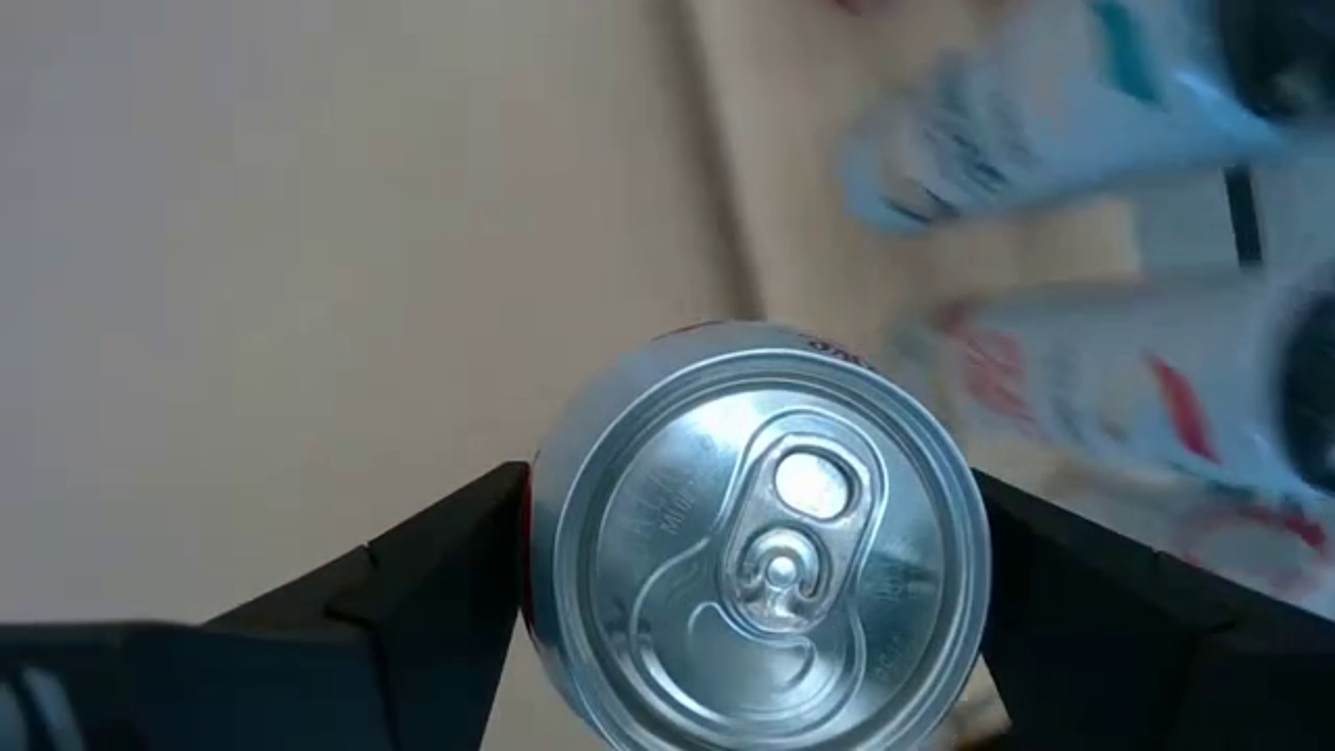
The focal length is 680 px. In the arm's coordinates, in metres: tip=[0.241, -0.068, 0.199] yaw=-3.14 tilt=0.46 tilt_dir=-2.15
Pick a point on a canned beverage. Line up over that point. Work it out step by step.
Canned beverage: at (756, 547)
Spot straight below the gripper: (742, 494)
Gap right in the picture ≈ -0.007 m (measured in the arm's xy plane; from this camera angle, the point appears right of the landing spot)
Gap up in the picture ≈ -0.002 m
Picture right, in the arm's axes = (cos(yaw), sin(yaw)) = (cos(-3.14), sin(-3.14)) = (-1.000, -0.002)
Picture up, in the arm's axes = (-sin(yaw), cos(yaw)) = (0.002, -1.000)
Move = gap right · picture right + gap up · picture up = -0.007 · (-1.000, -0.002) + (-0.002) · (0.002, -1.000) = (0.007, 0.002) m
Goal = tip + move = (0.241, -0.068) + (0.007, 0.002) = (0.248, -0.066) m
Distance to move = √(0.007² + 0.002²) = 0.007 m
Lined up before the move (within 0.02 m)? 0.007 < 0.02, so yes
